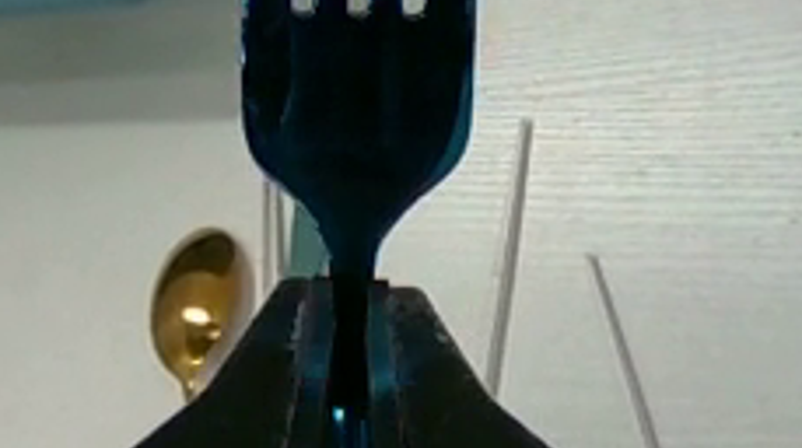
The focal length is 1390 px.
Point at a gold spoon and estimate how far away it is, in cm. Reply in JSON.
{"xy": [190, 302], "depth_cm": 50.0}
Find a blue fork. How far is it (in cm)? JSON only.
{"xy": [362, 57], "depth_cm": 14.0}
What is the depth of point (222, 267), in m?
0.50
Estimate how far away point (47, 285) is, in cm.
54.8
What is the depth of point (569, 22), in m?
0.45
